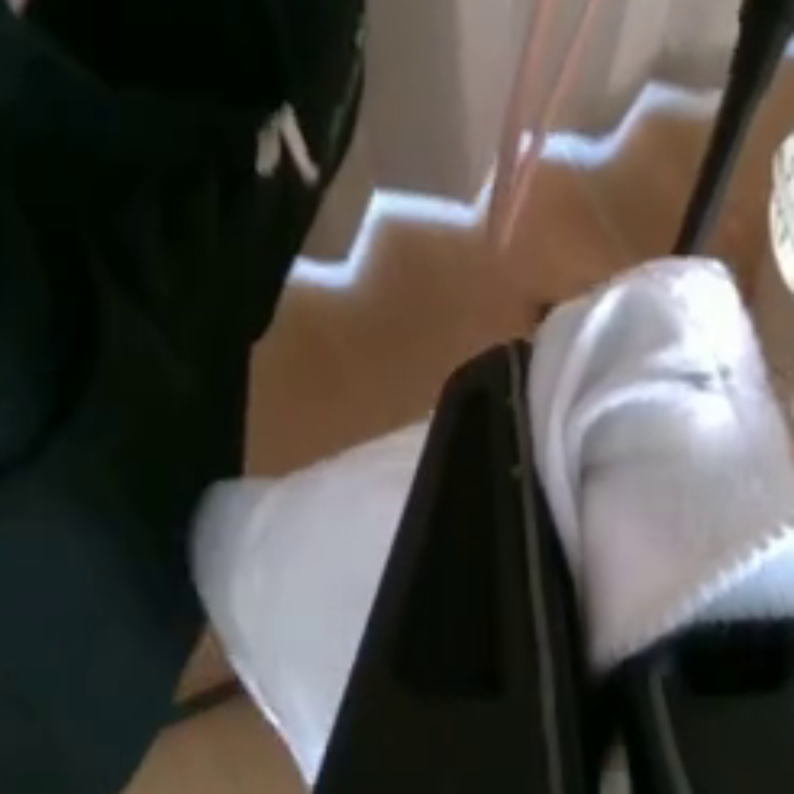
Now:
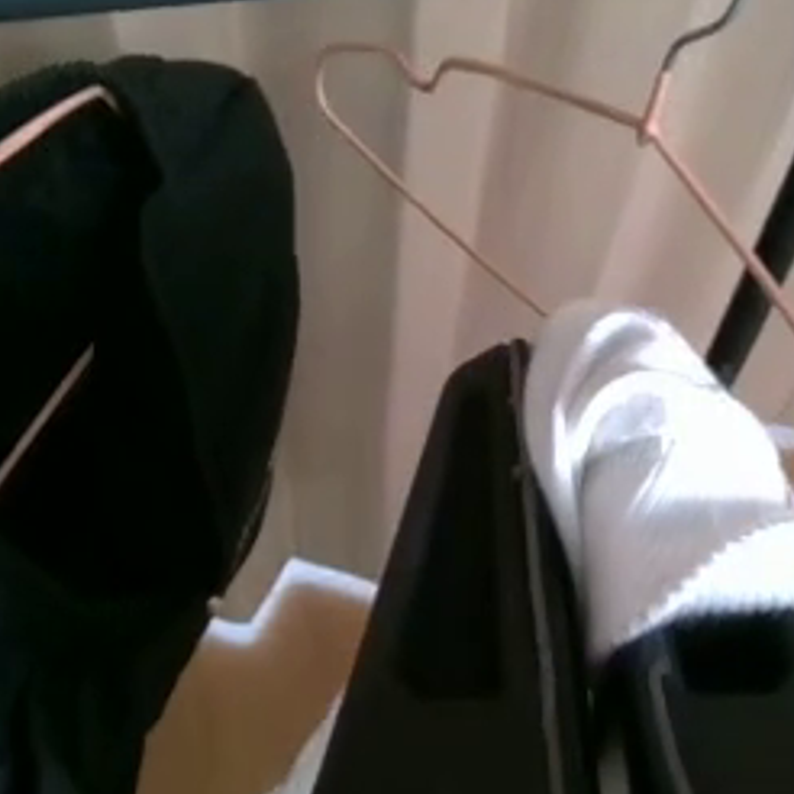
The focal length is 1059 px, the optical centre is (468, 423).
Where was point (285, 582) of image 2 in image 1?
[375, 216]
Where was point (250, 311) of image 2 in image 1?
out of view
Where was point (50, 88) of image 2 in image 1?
out of view
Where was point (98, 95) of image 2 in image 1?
out of view
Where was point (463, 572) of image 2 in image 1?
on the gripper
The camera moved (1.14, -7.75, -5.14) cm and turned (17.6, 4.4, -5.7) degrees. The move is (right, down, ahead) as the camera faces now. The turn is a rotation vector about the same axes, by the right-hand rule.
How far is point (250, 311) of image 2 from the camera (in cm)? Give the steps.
In image 1: out of view, so can't triangulate
Depth by eye ≈ 51.7 cm
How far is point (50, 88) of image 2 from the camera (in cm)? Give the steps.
In image 1: out of view, so can't triangulate
Depth by eye ≈ 37.9 cm
